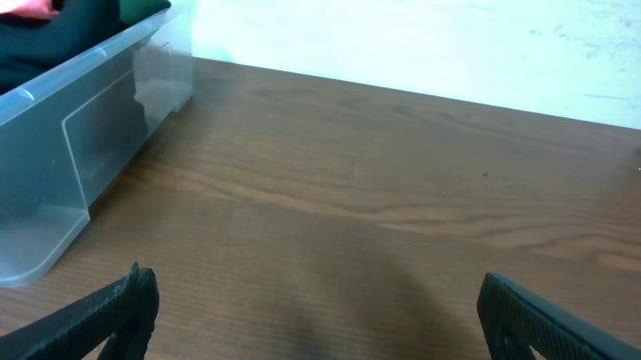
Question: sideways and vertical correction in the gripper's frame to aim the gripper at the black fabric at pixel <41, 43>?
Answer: 8.1 in to the left, 2.5 in up

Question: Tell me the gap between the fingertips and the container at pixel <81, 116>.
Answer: 10.5 in

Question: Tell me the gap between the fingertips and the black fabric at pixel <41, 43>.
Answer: 11.1 in

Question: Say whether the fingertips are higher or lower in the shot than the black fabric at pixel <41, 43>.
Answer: lower

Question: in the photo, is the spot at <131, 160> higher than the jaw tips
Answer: yes

